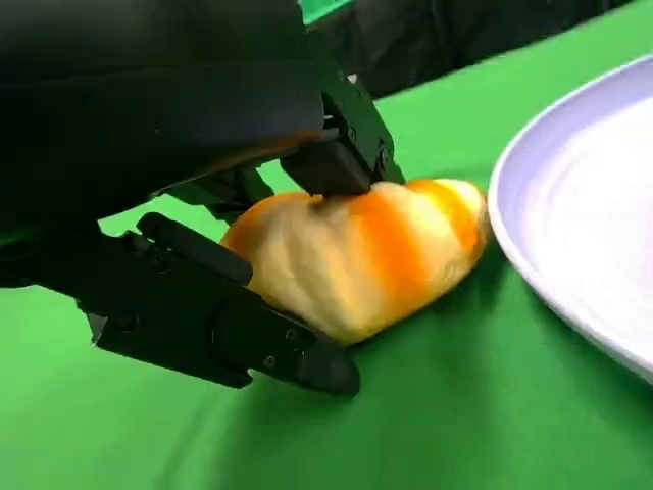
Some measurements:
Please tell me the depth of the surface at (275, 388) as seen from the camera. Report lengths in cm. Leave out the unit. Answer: 13.6
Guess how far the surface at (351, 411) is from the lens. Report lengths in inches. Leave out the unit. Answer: 4.6
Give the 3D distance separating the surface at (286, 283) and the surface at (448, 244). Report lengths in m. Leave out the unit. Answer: 0.050
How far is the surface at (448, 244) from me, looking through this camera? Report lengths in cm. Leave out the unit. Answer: 12.0
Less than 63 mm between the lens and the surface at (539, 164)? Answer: nope
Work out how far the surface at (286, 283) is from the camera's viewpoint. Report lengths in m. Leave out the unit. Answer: 0.119
